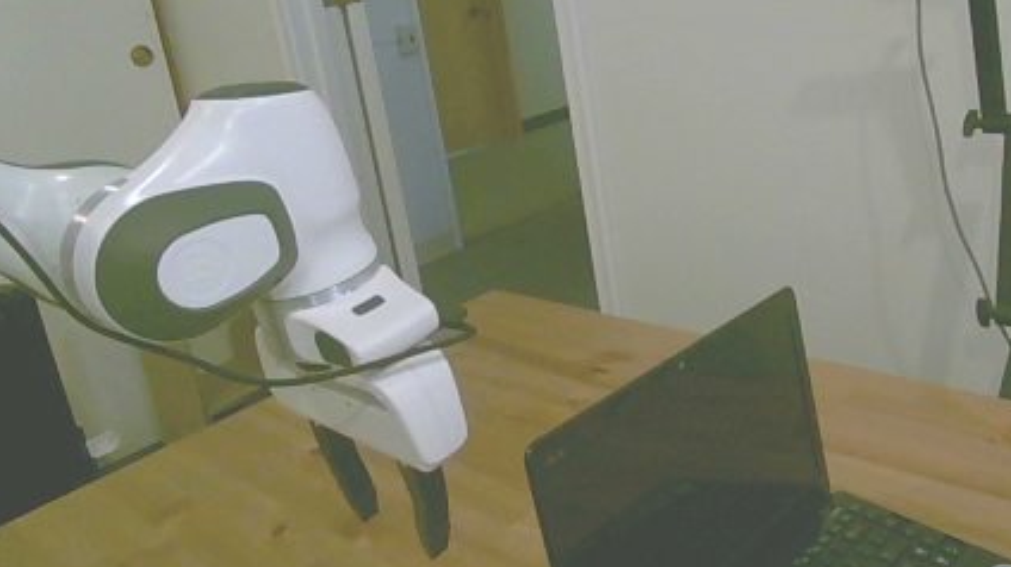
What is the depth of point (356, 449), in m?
0.715
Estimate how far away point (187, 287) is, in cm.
51.2
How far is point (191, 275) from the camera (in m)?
0.514
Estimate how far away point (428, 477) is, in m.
0.645
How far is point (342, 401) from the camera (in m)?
0.642
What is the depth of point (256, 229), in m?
0.538
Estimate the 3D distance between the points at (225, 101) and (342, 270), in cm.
12.6
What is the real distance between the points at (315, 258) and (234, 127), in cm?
9.5
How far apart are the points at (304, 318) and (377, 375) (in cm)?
6.1
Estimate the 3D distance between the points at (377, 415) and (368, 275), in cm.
9.2
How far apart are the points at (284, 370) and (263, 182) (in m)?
0.196
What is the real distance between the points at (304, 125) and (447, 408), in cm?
20.0
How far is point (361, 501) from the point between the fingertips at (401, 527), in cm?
4.2
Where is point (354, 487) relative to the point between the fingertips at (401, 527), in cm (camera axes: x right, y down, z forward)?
-4.0, -2.6, 1.3
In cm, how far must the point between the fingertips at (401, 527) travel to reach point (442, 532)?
5.0
